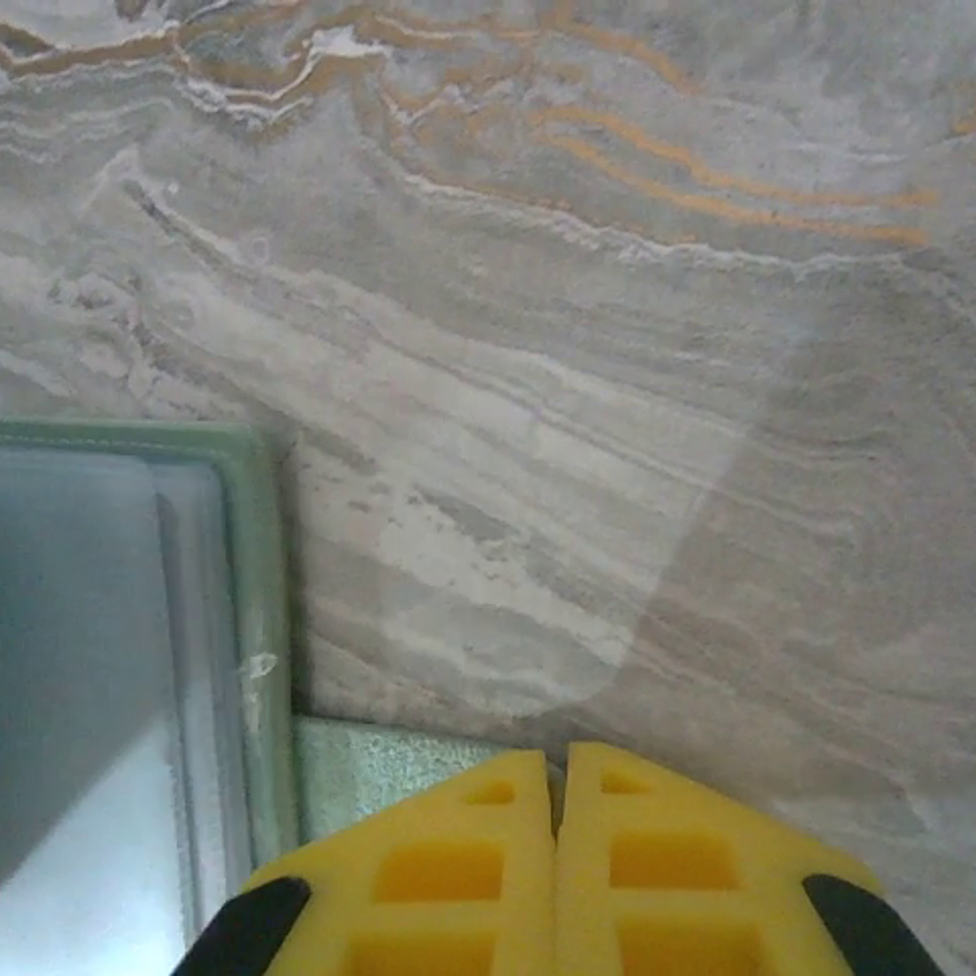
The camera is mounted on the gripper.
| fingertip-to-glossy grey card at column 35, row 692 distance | 0.080 m |
